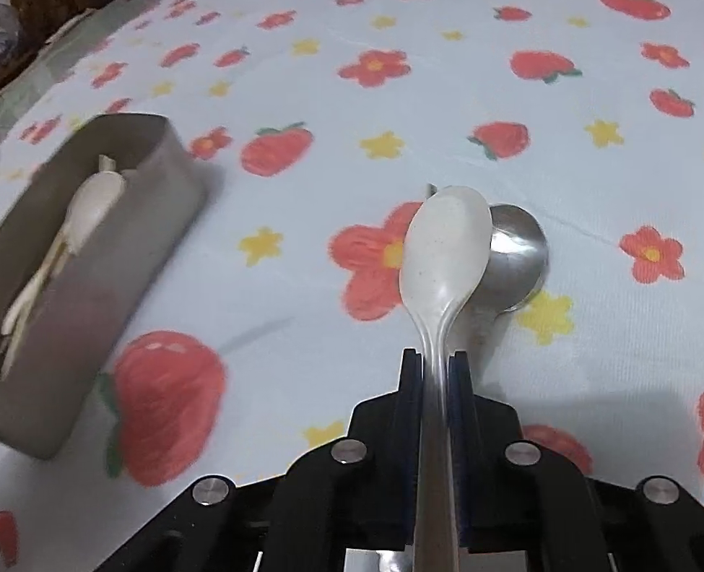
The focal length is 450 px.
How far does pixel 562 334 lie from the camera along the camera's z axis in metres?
0.170

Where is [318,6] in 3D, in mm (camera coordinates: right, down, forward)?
(-48, -297, 413)

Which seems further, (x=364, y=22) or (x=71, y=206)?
(x=364, y=22)

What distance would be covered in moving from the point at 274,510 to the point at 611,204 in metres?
0.210

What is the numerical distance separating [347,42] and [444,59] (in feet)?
0.316

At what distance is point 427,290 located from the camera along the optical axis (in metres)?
0.133

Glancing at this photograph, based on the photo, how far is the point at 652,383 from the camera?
14.7 centimetres

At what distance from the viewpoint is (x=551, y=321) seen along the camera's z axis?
0.570 ft

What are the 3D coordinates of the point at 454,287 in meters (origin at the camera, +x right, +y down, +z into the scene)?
(0.031, 0.000, 0.132)

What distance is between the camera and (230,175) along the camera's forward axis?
0.901 ft

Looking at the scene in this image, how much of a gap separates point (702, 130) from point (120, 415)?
38.3 cm

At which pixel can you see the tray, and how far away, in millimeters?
(76, 333), 197 millimeters

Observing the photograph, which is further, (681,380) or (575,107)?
(575,107)

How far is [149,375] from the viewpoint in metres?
0.207

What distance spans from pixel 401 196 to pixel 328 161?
0.186 feet

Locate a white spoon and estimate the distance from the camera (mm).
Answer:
[441, 253], 138 mm

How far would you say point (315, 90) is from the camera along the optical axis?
1.015ft

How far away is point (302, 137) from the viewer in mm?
279
